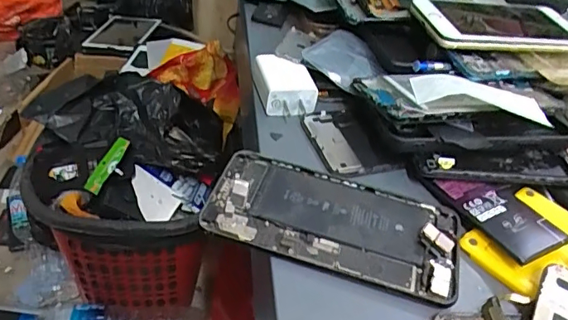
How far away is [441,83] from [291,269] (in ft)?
0.628

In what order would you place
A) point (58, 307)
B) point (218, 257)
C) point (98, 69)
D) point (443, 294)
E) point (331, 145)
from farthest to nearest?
point (98, 69) > point (218, 257) > point (58, 307) > point (331, 145) > point (443, 294)

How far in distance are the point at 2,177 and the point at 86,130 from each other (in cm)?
53.0

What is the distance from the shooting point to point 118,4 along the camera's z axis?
5.265ft

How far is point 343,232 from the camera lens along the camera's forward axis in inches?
11.86

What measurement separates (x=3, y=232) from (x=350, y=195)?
1.031 metres

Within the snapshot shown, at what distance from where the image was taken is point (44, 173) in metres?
0.793

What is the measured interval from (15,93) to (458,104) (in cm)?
140.6

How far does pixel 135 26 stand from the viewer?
1.618 metres

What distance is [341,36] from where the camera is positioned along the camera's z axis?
0.442 metres

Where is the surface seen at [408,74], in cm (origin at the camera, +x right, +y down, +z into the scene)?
(10.3, -7.1, 40.6)

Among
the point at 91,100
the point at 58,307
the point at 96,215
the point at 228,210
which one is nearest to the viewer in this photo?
the point at 228,210

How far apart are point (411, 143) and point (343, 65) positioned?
4.76 inches

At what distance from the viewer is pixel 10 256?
3.518 ft

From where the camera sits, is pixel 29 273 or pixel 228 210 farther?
pixel 29 273

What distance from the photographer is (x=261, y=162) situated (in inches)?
13.41

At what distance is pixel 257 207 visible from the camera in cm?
31.0

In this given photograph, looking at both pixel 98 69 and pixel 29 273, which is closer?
pixel 29 273

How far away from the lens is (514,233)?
30.4 centimetres

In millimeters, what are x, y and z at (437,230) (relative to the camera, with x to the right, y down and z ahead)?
(95, 44, 304)

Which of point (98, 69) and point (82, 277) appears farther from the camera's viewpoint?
point (98, 69)

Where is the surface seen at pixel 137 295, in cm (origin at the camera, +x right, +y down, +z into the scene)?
(-27.2, 25.2, 91.7)

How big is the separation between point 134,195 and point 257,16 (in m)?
0.429
